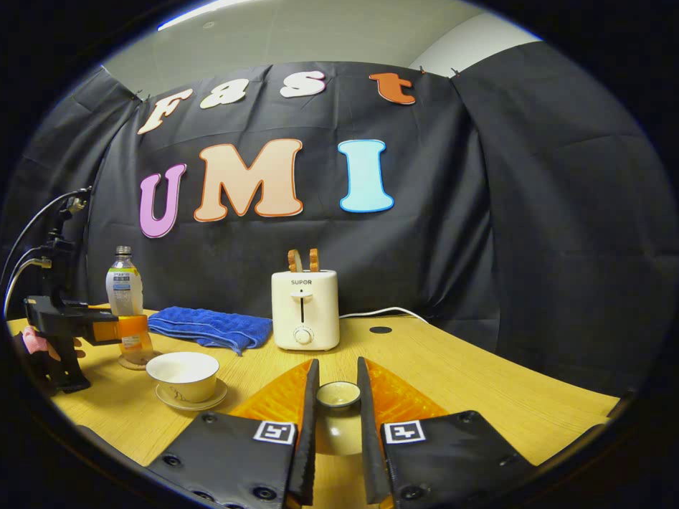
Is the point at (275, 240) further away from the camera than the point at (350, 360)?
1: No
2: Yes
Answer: 2
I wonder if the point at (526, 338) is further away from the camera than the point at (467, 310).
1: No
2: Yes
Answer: 1
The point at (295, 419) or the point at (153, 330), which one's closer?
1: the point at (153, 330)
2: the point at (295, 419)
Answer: 2
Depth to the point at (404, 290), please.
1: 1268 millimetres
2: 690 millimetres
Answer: 2
